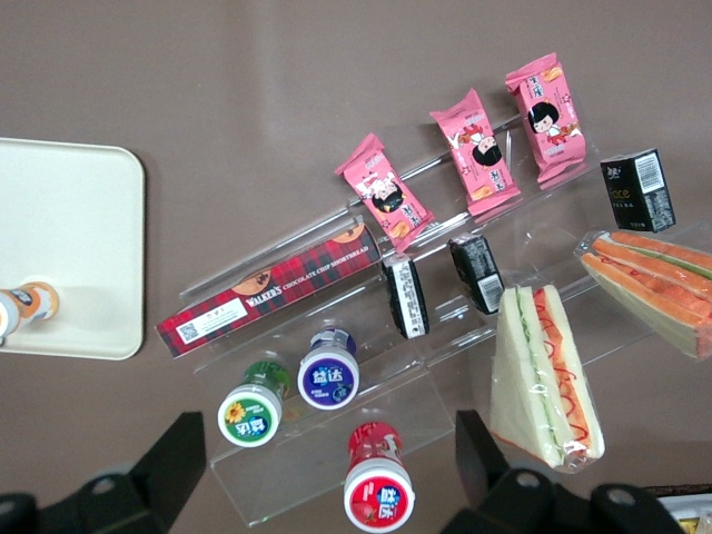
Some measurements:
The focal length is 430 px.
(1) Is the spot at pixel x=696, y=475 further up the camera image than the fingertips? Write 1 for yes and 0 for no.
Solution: 0.
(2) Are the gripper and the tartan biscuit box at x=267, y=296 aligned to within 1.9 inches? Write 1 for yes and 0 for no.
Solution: 0
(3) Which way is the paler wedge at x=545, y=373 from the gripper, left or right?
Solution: Easy: right.
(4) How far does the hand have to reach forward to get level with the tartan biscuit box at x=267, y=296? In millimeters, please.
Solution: That'd be 277 millimeters.
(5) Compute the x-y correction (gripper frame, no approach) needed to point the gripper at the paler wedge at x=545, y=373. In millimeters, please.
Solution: It's 155 millimeters to the right and 54 millimeters down in the gripper's frame.
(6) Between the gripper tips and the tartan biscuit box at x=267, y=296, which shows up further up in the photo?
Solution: In the photo, the tartan biscuit box at x=267, y=296 appears further up.
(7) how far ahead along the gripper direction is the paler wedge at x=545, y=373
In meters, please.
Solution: Estimated 0.179 meters.
